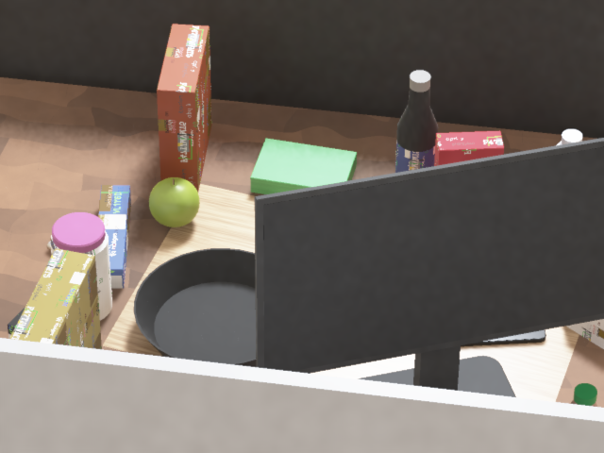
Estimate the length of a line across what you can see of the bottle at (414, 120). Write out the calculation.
Actual span ≈ 5.4 cm
Edges: (399, 120), (436, 122)
Span in pixels = √((436 − 399)² + (122 − 120)²) = 37 px
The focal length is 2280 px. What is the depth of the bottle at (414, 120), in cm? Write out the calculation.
Distance = focal length × actual span / span in pixels = 2280 × 5.4 / 37 = 332.8 cm
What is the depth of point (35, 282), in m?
3.29
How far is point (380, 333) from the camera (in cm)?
296.3
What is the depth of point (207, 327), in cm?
321.7
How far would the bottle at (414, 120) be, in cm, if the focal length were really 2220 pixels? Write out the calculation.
Distance = focal length × actual span / span in pixels = 2220 × 5.4 / 37 = 324.0 cm
